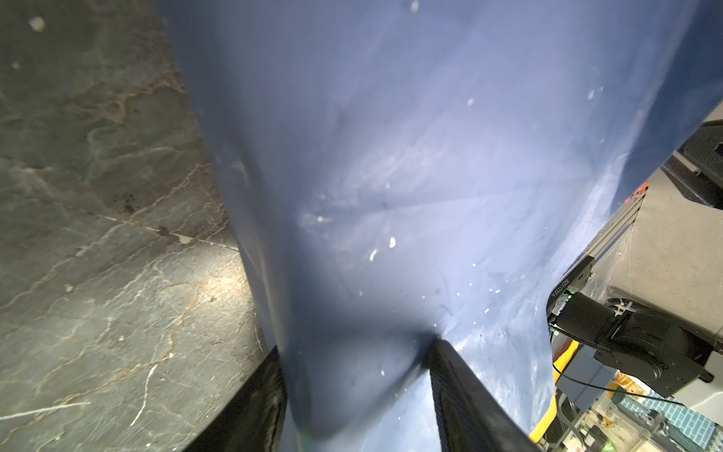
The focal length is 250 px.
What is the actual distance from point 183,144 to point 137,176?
0.02 m

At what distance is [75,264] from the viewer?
0.09 m

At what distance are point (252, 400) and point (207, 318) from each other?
65mm

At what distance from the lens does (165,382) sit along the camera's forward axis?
0.382 ft

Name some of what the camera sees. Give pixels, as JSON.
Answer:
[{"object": "wrapping paper", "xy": [391, 156]}]

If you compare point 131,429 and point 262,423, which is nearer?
point 262,423

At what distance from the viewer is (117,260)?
0.09 m

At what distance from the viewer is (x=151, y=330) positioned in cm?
10.5

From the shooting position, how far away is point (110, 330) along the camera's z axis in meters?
0.10

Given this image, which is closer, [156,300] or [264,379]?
[264,379]

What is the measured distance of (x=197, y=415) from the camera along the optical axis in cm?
13.1

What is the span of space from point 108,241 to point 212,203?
0.03m

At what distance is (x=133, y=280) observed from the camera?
0.313 ft

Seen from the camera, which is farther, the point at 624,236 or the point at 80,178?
the point at 624,236

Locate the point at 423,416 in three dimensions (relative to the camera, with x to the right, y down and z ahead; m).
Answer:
(0.027, 0.079, 0.108)

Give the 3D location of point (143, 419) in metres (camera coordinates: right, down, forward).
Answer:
(-0.100, 0.088, 0.117)

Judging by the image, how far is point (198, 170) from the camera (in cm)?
9.4

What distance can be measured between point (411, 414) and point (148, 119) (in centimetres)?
14.1
